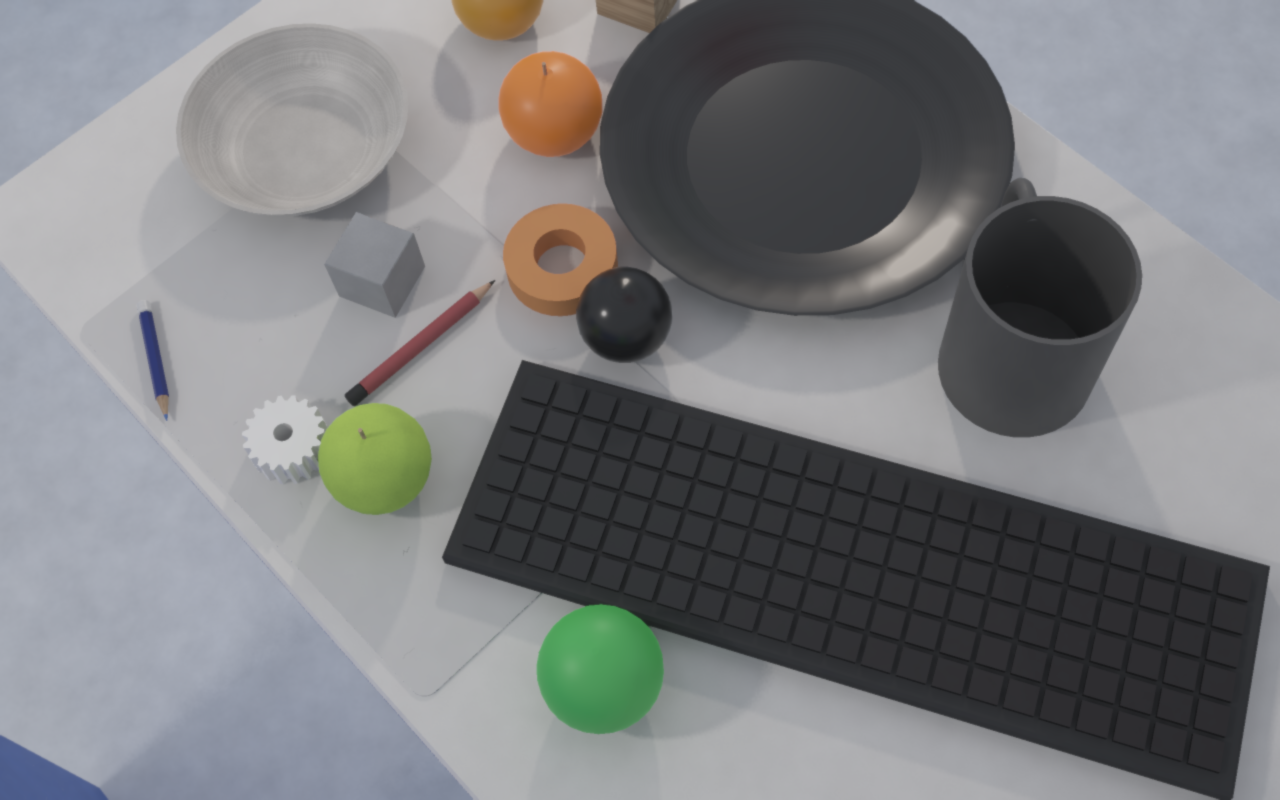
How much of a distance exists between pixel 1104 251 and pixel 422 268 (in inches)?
15.94

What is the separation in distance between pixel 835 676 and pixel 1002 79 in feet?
4.755

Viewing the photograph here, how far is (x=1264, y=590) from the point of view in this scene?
2.628 ft

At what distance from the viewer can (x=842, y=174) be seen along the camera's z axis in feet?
3.093

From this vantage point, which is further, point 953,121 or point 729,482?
point 953,121

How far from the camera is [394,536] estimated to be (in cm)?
85.4

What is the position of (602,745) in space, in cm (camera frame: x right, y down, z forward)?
(-2.0, 18.5, 79.7)

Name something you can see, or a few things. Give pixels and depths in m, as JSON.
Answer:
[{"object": "pen", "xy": [416, 345], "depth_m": 0.897}, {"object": "pencil", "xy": [153, 355], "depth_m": 0.904}]

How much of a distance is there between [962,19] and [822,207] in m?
1.291

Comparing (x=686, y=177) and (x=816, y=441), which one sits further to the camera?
(x=686, y=177)

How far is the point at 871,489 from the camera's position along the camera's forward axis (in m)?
0.837

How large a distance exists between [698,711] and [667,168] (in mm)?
346

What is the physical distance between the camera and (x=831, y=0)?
0.985 metres

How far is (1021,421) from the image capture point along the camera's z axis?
843 mm

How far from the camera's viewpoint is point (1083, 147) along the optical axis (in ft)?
6.568

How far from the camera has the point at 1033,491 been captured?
33.38 inches

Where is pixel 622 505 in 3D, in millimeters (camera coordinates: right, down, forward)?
(-10, 59, 837)

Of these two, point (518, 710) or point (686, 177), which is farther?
point (686, 177)
